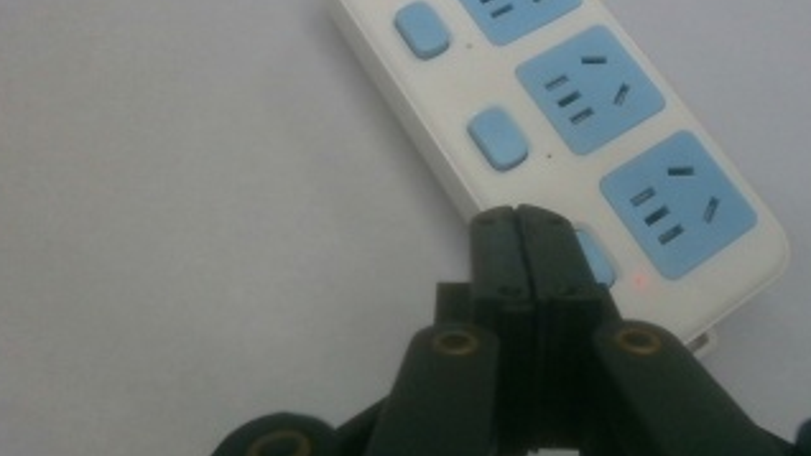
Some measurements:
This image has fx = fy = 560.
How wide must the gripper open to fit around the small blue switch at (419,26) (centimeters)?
1.3 cm
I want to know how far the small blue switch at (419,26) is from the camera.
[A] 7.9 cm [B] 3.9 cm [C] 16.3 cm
C
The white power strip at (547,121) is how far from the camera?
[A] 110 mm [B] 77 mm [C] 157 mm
C
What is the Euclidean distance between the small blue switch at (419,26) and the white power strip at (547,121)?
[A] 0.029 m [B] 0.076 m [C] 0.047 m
C
